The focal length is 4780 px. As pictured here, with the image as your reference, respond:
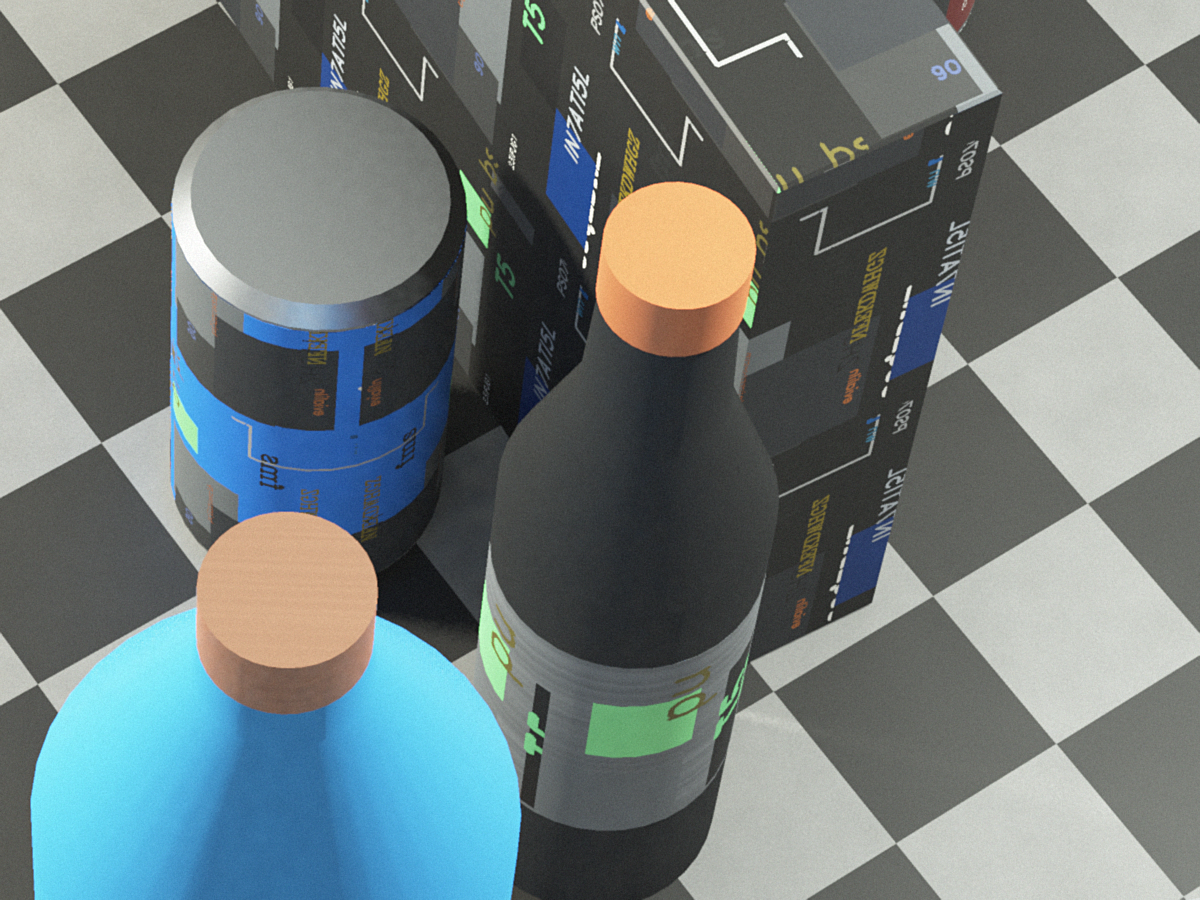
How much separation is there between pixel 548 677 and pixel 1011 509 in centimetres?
19.2

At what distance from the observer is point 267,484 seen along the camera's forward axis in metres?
1.109

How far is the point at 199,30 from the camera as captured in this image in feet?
4.061

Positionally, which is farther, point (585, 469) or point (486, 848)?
point (585, 469)

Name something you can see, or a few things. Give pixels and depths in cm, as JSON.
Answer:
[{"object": "can", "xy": [314, 317], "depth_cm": 105.1}]

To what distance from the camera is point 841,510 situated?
110.8 centimetres

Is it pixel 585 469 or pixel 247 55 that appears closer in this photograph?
pixel 585 469

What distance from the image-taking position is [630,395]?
955 mm

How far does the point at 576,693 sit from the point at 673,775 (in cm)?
4.6

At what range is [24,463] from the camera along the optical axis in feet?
3.822

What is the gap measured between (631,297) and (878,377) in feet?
0.476

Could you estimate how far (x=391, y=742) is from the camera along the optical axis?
82.0cm

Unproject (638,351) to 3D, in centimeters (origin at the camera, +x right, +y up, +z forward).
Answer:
(0.8, 1.9, 94.3)

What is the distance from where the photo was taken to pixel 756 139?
0.972 metres

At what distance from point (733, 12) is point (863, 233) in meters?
0.054

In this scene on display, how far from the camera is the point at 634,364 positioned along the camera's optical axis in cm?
94.6

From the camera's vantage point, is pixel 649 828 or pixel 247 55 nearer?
pixel 649 828

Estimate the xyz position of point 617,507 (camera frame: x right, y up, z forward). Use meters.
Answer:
(0.004, -0.012, 0.980)
